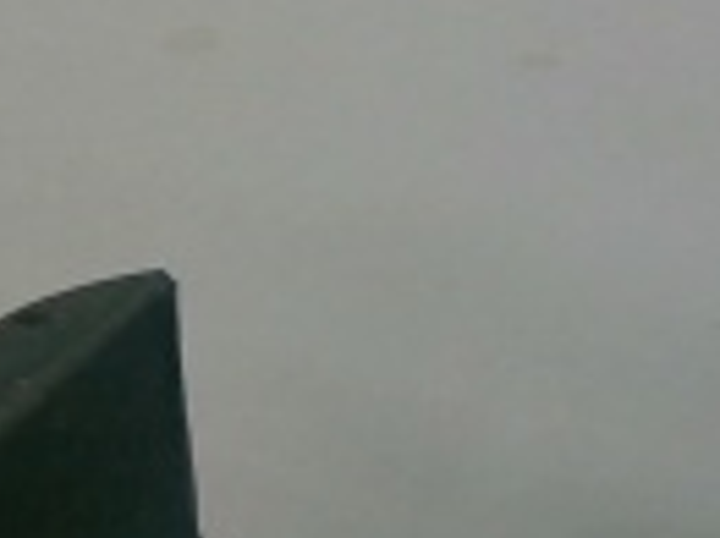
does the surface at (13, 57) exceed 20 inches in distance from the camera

no

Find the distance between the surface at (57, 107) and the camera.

About 8.2 inches.

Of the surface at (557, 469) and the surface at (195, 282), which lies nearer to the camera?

Should be the surface at (557, 469).

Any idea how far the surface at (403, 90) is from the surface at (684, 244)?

The distance is about 2.1 inches.

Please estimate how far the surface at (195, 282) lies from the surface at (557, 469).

Roughly 2.4 inches in a straight line.

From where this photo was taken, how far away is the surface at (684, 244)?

The camera is 6.7 inches from the surface at (684, 244).

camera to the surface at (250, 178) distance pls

I'd estimate 7.6 inches.

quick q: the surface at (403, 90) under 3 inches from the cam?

no

